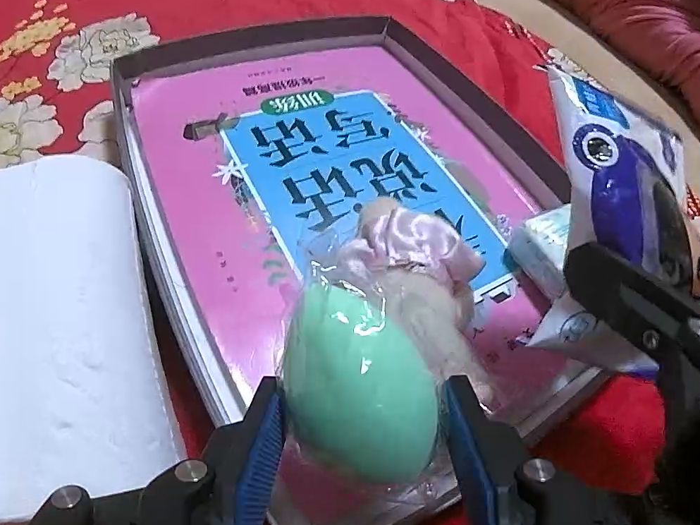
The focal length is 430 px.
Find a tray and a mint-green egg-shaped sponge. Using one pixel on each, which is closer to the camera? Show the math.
Tray: at (259, 137), depth ≈ 24.4 cm
Mint-green egg-shaped sponge: at (361, 392), depth ≈ 9.6 cm
Comparison: 9.6 < 24.4
Closer to the camera: mint-green egg-shaped sponge
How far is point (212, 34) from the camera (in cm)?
25.5
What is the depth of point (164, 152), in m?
0.223
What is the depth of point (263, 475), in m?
0.087
